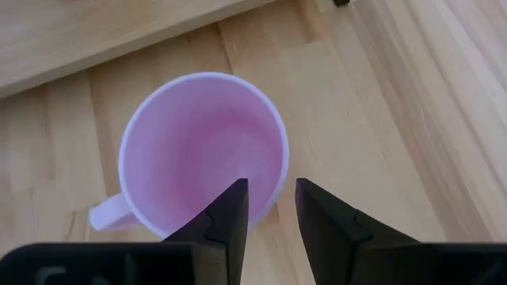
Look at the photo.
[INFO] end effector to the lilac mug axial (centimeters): 8.8
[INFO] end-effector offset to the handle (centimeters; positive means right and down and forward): -8.6, 2.9, 2.0
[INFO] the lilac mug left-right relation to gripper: left
